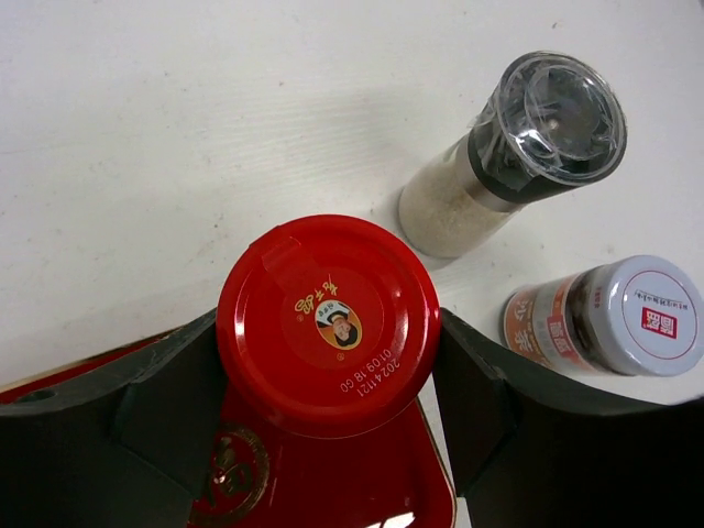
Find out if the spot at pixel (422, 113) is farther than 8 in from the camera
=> yes
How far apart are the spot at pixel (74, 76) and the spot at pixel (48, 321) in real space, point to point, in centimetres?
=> roughly 15.6 cm
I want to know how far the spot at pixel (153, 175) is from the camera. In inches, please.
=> roughly 10.5 in
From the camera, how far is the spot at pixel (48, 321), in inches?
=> roughly 9.3 in
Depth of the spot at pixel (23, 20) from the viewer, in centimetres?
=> roughly 27.1 cm
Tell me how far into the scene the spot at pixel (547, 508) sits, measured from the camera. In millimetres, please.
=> roughly 67 mm
